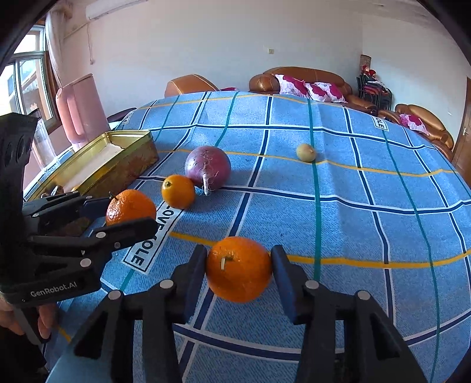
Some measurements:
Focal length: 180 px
Is the width of the smooth orange at [238, 269] under 9 cm? (yes/no)
yes
What should the robot do to move the tin at [118, 165] to where the small yellowish fruit at [306, 152] is? Give the distances along the camera's left/right, up/down and forward/back. Measure in cm.
26.5 to the right, 1.9 up, 2.9 forward
Depth check: is the small yellowish fruit at [306, 152] closer to or farther from the camera than the smooth orange at [238, 269] is? Answer closer or farther.
farther
